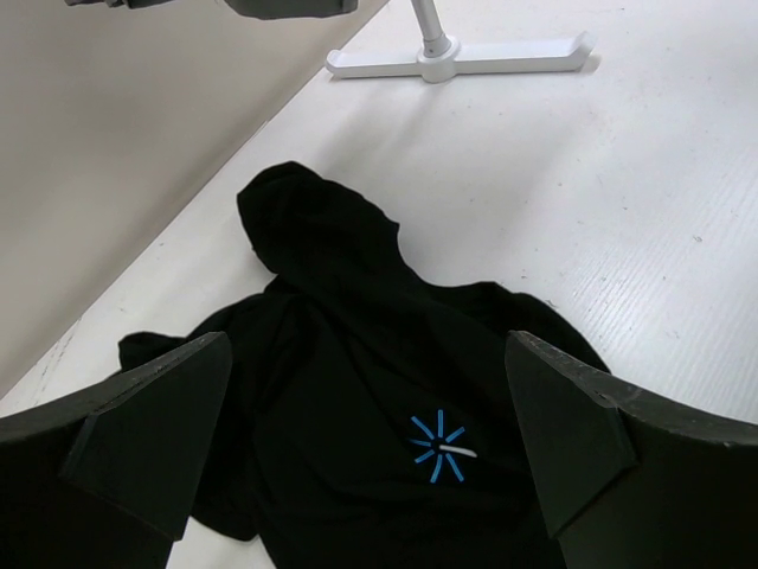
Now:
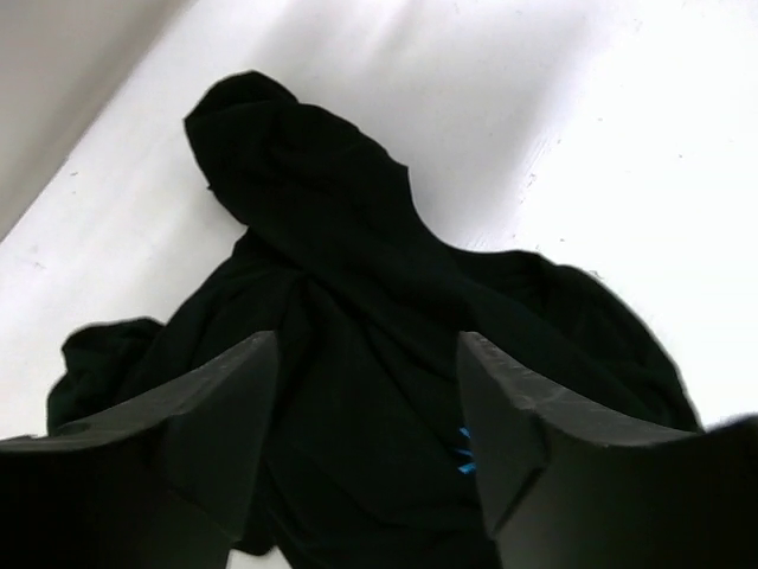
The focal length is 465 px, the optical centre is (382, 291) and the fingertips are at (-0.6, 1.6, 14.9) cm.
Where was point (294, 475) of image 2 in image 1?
[273, 453]
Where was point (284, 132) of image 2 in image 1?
[304, 198]
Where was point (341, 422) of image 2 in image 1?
[316, 410]
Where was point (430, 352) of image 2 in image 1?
[395, 357]
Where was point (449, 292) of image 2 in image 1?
[412, 306]
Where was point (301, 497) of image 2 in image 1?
[276, 471]
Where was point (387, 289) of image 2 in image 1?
[366, 308]
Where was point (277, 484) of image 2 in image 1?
[259, 460]
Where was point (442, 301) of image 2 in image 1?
[406, 314]
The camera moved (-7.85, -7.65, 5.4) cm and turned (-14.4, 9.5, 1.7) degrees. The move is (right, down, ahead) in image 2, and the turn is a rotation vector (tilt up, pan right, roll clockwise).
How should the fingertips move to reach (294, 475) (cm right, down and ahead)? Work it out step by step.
Match in image 1: (273, 453)
Lens distortion: small
Without the rotation = (273, 453) rotated by (14.4, -9.5, -1.7) degrees = (199, 339)
Shift in y = 339 − 475 = -136 px
Pixels from centre = 339 − 291 = 48 px
Depth = (focal length × move down − pixels from centre × move ahead) ÷ shift = (465 × (-7.65) − 48 × 5.4) ÷ (-136) = (-3557.25 − 259.2) ÷ (-136) = -3816.45 ÷ (-136) = 28.1 cm
Right of the camera = (x − centre x) × depth ÷ focal length = (294 − 382) × 28.1 ÷ 465 = -5.3 cm
Down from the camera = (y − centre y) × depth ÷ focal length = (475 − 291) × 28.1 ÷ 465 = 11.1 cm
Offset = (right, down, depth) − fingertips = (-5.3, 11.1, 28.1) − (-0.6, 1.6, 14.9) = (-4.7, 9.5, 13.2) cm
Between the fingers? no
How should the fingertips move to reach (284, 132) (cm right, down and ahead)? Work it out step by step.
Match in image 1: (304, 198)
Lens distortion: small
Without the rotation = (304, 198) rotated by (14.4, -9.5, -1.7) degrees = (205, 63)
Shift in x = 205 − 284 = -79 px
Pixels from centre = 205 − 382 = -177 px
Depth = (focal length × move right − pixels from centre × move ahead) ÷ shift = (465 × (-7.85) − (-177) × 5.4) ÷ (-79) = (-3650.25 − (-955.8)) ÷ (-79) = -2694.45 ÷ (-79) = 34.1 cm
Right of the camera = (x − centre x) × depth ÷ focal length = (284 − 382) × 34.1 ÷ 465 = -7.2 cm
Down from the camera = (y − centre y) × depth ÷ focal length = (132 − 291) × 34.1 ÷ 465 = -11.7 cm
Offset = (right, down, depth) − fingertips = (-7.2, -11.7, 34.1) − (-0.6, 1.6, 14.9) = (-6.6, -13.3, 19.2) cm
Between the fingers? no
